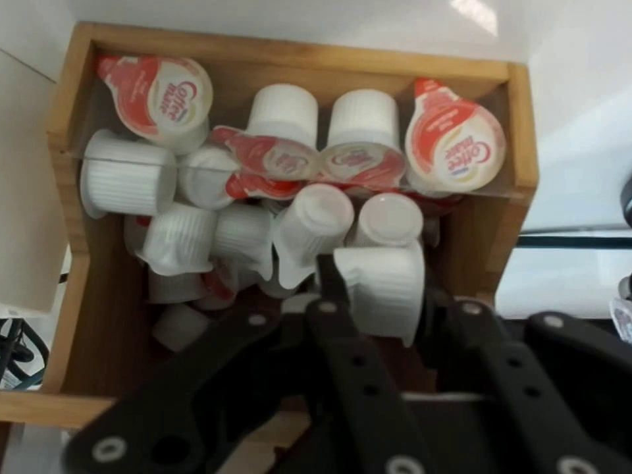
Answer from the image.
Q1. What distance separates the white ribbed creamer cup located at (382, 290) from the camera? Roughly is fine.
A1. Approx. 16 centimeters.

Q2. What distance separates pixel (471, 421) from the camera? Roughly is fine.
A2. Approx. 9 centimeters.

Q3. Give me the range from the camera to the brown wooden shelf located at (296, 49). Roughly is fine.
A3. Approx. 18 centimeters.

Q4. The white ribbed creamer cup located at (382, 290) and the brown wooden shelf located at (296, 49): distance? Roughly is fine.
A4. Approx. 9 centimeters.

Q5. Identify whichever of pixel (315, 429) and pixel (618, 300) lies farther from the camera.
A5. Pixel (618, 300).

